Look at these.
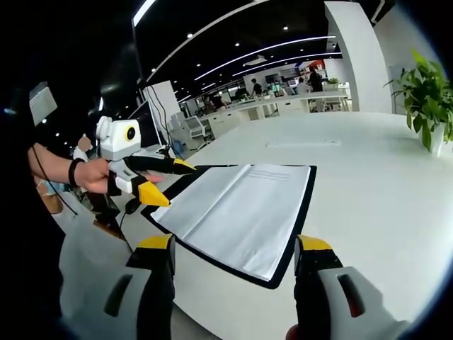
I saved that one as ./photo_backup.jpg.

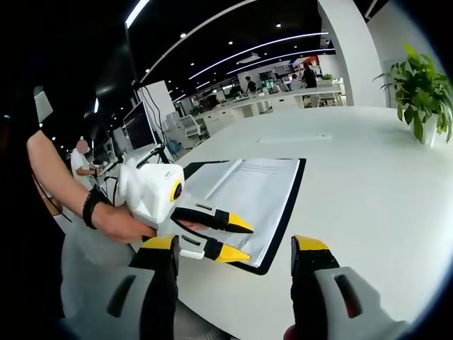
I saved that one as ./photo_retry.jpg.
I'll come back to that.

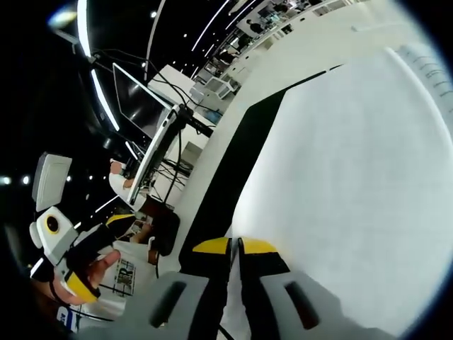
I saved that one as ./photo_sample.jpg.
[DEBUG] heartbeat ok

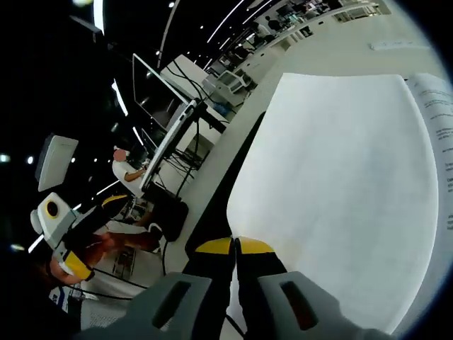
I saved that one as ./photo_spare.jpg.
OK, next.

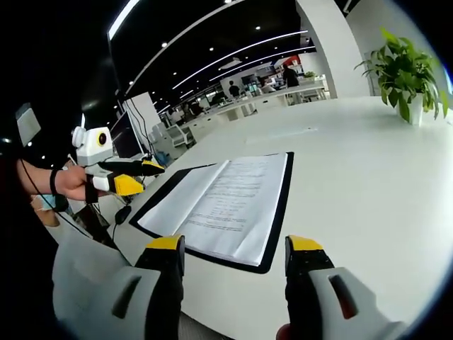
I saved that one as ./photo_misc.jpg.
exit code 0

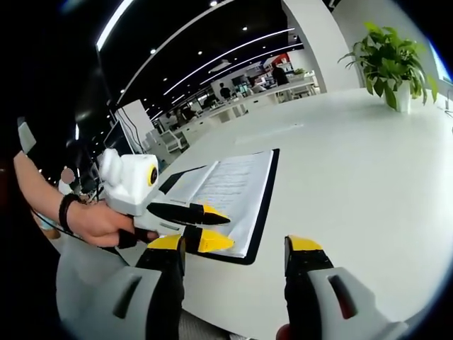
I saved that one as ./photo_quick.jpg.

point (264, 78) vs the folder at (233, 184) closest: folder at (233, 184)
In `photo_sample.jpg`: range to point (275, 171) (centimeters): 13.7
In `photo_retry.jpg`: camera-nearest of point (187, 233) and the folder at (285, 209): point (187, 233)
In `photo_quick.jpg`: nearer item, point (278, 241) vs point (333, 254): point (333, 254)
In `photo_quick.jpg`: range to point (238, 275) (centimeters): 16.1
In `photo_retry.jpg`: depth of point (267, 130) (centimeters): 71.4
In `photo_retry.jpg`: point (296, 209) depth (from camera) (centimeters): 24.8
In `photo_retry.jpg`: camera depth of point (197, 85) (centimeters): 499.6
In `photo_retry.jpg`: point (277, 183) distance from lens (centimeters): 32.3
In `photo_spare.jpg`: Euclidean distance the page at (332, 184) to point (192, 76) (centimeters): 461.0
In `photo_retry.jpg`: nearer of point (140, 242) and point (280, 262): point (280, 262)
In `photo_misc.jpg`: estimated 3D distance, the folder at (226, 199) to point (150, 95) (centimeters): 565.9
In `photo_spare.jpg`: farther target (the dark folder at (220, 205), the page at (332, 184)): dark folder
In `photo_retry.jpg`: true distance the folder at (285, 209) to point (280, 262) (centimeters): 10.5
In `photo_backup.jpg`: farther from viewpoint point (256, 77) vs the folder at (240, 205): point (256, 77)
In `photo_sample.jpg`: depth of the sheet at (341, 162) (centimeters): 8.3
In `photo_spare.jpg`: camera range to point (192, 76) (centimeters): 354.2
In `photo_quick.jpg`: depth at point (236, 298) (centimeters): 13.1
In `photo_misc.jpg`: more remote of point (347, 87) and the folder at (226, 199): point (347, 87)
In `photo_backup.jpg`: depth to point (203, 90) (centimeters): 514.1
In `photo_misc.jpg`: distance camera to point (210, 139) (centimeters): 89.7
